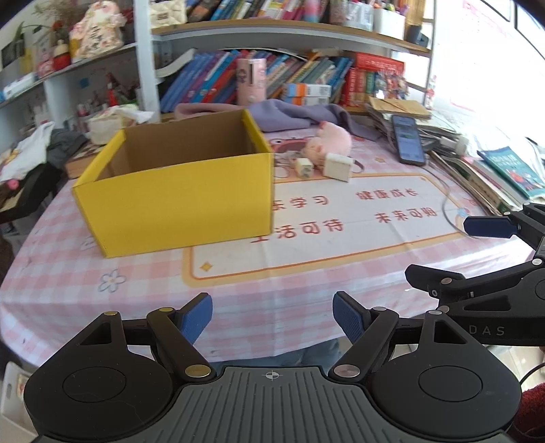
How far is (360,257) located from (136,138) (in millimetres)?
427

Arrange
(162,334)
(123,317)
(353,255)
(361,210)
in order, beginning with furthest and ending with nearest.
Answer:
(361,210) > (353,255) > (123,317) > (162,334)

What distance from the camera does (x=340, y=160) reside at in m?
0.438

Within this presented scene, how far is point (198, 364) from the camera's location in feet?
0.204

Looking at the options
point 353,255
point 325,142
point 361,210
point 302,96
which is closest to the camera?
point 353,255

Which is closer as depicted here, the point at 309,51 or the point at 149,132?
the point at 149,132

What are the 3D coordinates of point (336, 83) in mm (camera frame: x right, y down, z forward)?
(218, -525, 747)

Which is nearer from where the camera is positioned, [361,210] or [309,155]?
[361,210]

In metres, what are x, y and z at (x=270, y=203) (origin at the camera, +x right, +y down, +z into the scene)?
(-0.004, -0.038, 0.309)

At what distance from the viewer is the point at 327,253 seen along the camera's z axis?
1.053 ft

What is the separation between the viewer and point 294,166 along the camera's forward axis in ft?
1.629

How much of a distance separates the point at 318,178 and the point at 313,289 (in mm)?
248

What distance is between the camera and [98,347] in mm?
62

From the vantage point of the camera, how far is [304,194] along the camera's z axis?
1.389ft

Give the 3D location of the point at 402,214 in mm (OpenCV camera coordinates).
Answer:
(217, -36, 391)

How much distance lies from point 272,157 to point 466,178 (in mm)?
546

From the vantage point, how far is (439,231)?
0.361 m

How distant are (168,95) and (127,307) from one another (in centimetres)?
70.4

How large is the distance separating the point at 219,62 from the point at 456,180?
75.7cm

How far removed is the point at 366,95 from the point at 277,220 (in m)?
0.778

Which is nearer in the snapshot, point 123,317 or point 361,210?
point 123,317

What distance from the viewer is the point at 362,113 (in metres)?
0.773

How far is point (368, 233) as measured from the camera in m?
0.352
